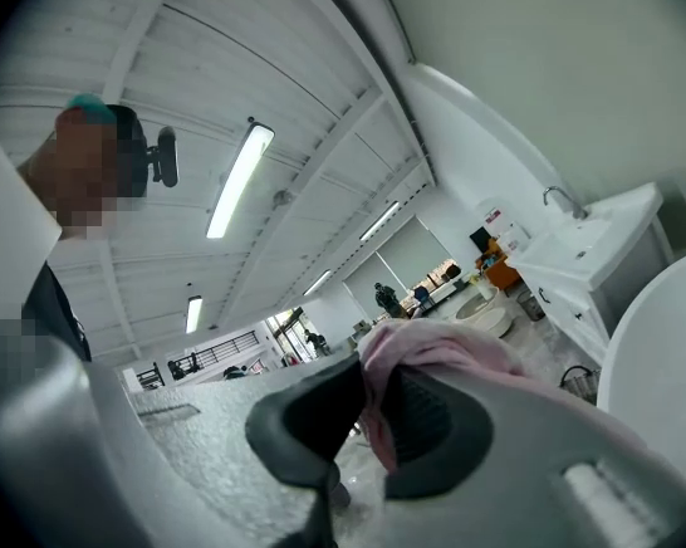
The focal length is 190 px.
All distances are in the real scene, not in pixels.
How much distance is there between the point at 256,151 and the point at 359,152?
1693 millimetres

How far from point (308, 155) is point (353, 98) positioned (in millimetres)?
836

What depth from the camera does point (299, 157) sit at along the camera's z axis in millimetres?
2020

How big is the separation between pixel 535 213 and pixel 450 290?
172.95 inches

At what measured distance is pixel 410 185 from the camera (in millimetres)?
4389

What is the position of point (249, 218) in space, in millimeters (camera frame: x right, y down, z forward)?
(-1242, -713, 2359)

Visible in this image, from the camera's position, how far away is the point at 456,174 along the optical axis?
8.299ft

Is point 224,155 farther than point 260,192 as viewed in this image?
No

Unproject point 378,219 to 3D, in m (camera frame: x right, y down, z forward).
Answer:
(0.774, -1.204, 4.014)

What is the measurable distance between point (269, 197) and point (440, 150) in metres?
2.538

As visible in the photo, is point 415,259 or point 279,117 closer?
point 279,117

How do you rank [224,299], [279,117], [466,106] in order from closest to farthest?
[466,106] < [279,117] < [224,299]

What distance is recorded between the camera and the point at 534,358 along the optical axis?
1037 mm

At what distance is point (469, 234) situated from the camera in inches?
176.59

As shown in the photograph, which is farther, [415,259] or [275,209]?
[415,259]

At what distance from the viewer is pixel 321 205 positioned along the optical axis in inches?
121.15

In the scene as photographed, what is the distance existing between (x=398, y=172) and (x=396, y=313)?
10.660 feet

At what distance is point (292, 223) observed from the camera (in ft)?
9.885

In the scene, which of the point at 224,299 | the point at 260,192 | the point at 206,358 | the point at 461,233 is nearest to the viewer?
the point at 260,192

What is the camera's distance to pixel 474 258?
4.541 m

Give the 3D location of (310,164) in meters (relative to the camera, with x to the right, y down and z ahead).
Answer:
(-0.412, -1.306, 2.081)

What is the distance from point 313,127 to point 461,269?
16.688 feet

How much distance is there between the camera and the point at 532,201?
1071 mm
